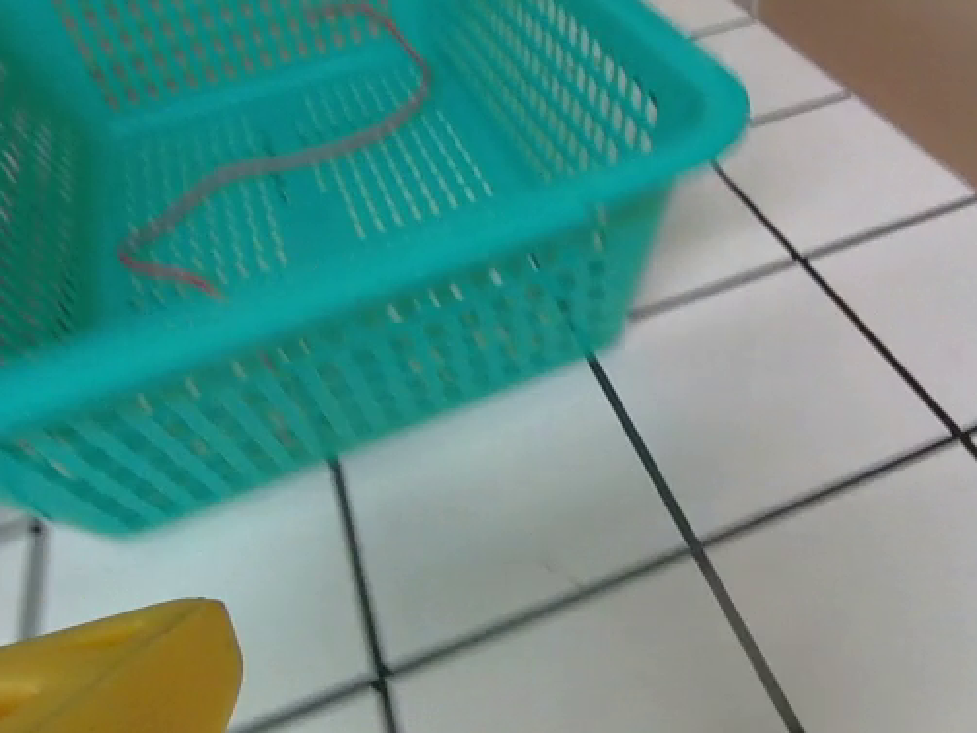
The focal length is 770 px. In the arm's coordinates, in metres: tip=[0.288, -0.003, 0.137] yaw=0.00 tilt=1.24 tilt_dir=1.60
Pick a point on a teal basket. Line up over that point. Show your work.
Teal basket: pixel (406, 277)
Spot straight below the gripper: below the picture
Gap right in the picture ≈ -0.048 m
Gap up in the picture ≈ 0.098 m
Picture right, in the arm's axes = (cos(yaw), sin(yaw)) = (cos(0.00), sin(0.00)) = (1.000, 0.000)
Picture up, in the arm's axes = (-sin(yaw), cos(yaw)) = (0.000, 1.000)
Move = gap right * picture right + gap up * picture up = -0.048 * (1.000, 0.000) + 0.098 * (0.000, 1.000) = (-0.048, 0.098) m
Goal = tip + move = (0.288, -0.003) + (-0.048, 0.098) = (0.240, 0.095) m
Length of the move = sqrt((-0.048)^2 + 0.098^2) = 0.109 m
Lined up to begin with (within 0.02 m)? 0.109 >= 0.02, so no
